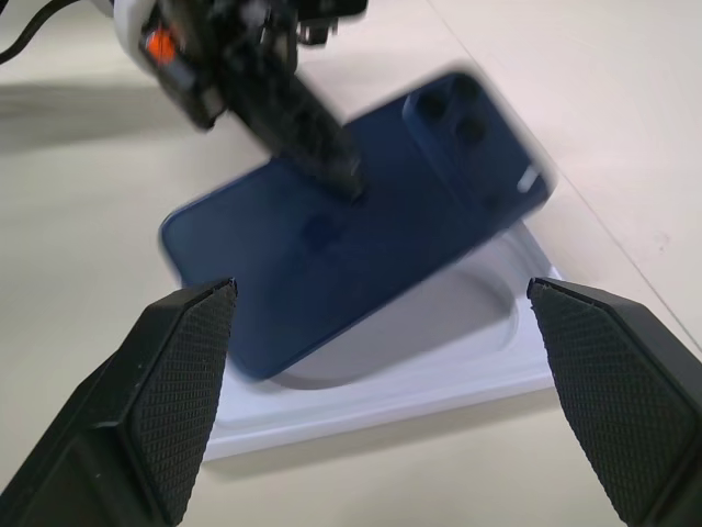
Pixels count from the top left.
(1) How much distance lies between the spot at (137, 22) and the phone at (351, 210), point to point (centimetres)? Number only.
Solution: 10.7
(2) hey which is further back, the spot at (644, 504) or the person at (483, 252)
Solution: person not found
